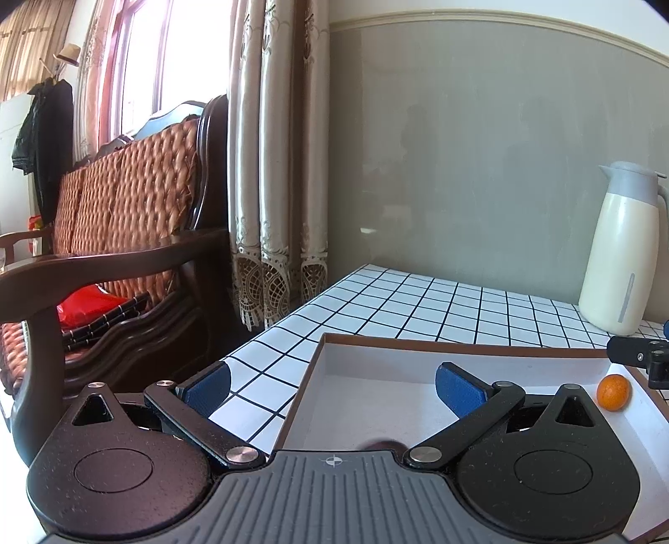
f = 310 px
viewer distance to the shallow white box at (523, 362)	259 millimetres
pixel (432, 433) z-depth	224 millimetres
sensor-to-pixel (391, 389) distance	278 millimetres
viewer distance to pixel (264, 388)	279 millimetres
